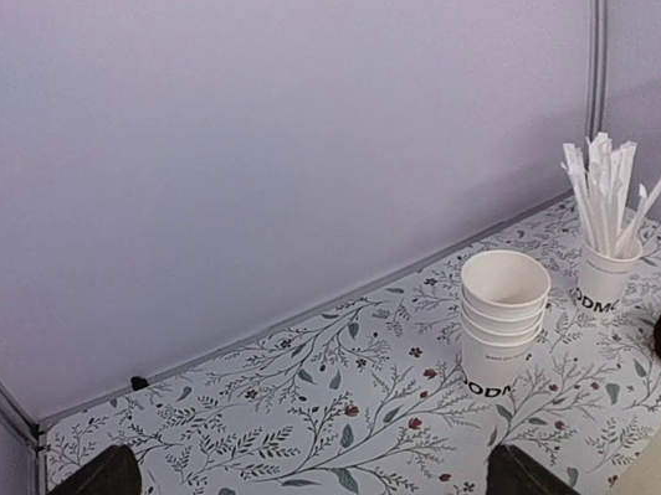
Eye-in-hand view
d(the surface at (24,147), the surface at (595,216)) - 64 centimetres.
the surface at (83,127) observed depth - 39 centimetres.
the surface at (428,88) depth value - 57 centimetres.
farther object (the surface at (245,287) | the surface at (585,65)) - The surface at (585,65).
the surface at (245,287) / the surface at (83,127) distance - 30 centimetres.
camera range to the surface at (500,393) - 43 centimetres.
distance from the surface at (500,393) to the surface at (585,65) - 71 centimetres.
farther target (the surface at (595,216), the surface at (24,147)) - The surface at (595,216).
